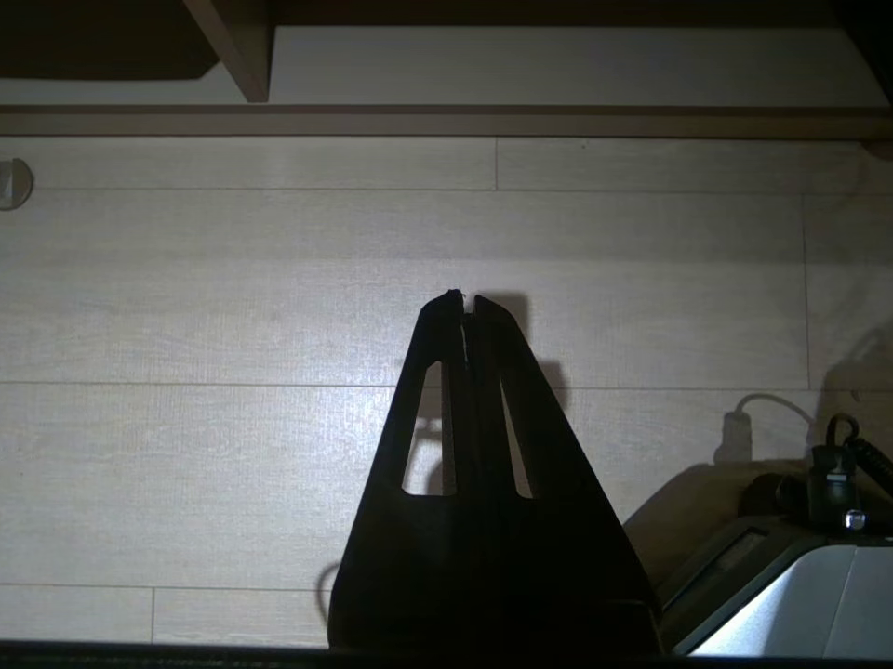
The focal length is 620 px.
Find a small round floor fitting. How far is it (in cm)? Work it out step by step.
Pixel: (5, 184)
Edges: (4, 160), (4, 210)
Size in pixels = 210 - 160 = 50 px
True size ~ 5.0 cm
Depth = focal length * true size / size in pixels = 620 * 5.0 / 50 = 62.0 cm
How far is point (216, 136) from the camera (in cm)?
61.4
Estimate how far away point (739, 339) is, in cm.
60.6
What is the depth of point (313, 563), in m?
0.591
